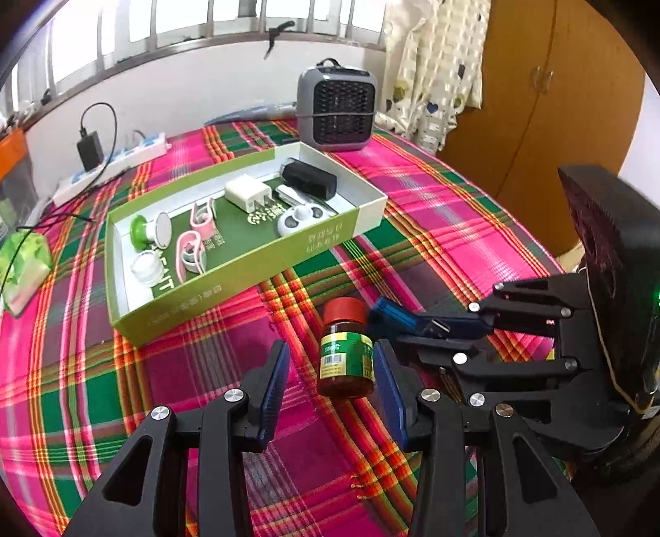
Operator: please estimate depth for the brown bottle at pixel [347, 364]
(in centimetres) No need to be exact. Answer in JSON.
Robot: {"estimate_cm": 12}
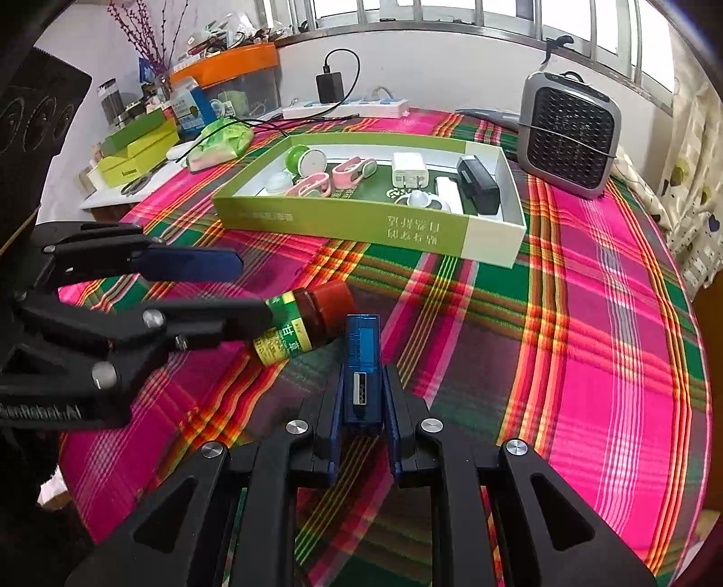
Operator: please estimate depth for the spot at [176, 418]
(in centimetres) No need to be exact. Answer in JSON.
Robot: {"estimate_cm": 12}
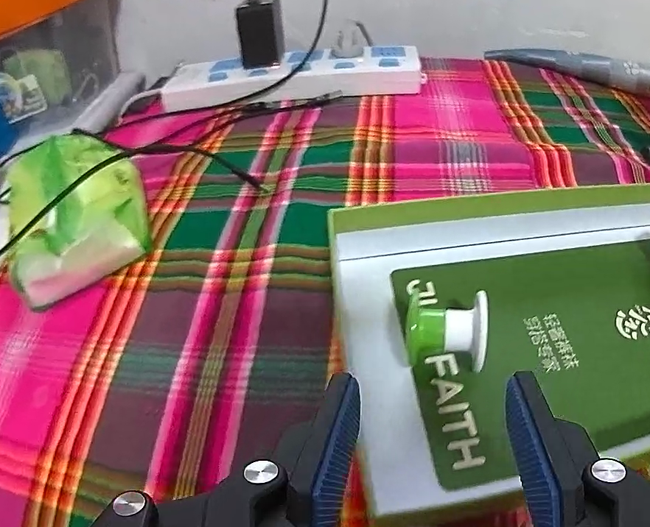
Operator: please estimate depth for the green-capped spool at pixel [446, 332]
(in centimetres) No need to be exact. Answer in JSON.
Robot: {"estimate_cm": 17}
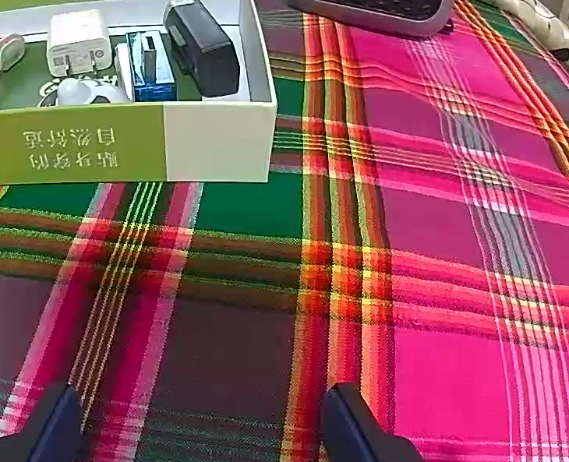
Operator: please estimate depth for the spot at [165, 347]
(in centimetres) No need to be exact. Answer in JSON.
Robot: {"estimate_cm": 13}
